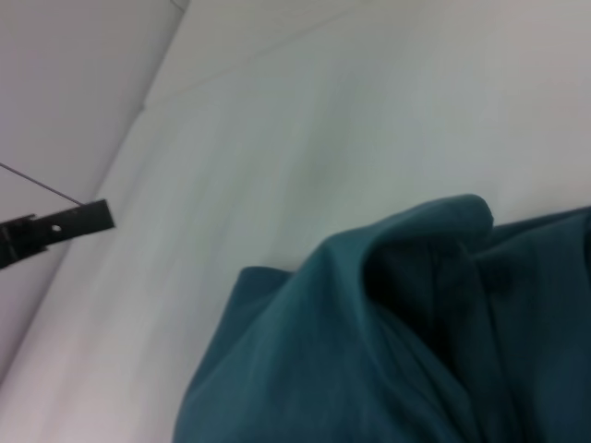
Tell me which of the spot at pixel (491, 93) and the spot at pixel (418, 20) is more distant from the lens. Tell me briefly.
=> The spot at pixel (418, 20) is deeper.
Estimate the camera's range to the spot at pixel (42, 412). Answer in cm. Tell me briefly.
=> Close to 62.6 cm.
please estimate depth for the spot at pixel (30, 81)
Answer in cm. Tell me briefly.
=> 82.5 cm or so.
Next: the spot at pixel (177, 86) or the spot at pixel (126, 331), which is closer to the camera? Tell me briefly.
=> The spot at pixel (126, 331) sits closer.
What's the depth to the spot at pixel (419, 33) in cm? Tell me briefly.
=> About 41.9 cm.
Roughly how far is the spot at pixel (419, 33) from the spot at pixel (30, 81) in the actual scene in cm? Tell me briefly.
=> 63.4 cm or so.
